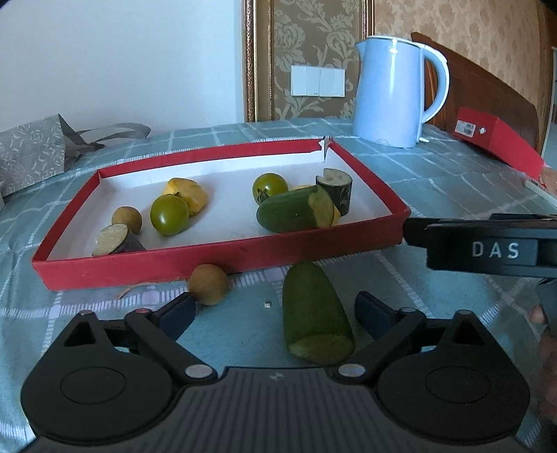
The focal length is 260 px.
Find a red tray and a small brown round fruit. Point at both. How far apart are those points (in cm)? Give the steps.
Red tray: pixel (209, 258), depth: about 16.8 cm
Small brown round fruit: pixel (208, 284), depth: about 15.4 cm
Gap in the image plane: about 1.5 cm
Depth gap = 16.8 - 15.4 = 1.4 cm
Distance = sqrt(gap in the image plane^2 + depth gap^2) = sqrt(1.5^2 + 1.4^2) = 2.1 cm
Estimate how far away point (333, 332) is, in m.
0.111
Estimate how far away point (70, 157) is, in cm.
38.3
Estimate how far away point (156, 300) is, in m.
0.165
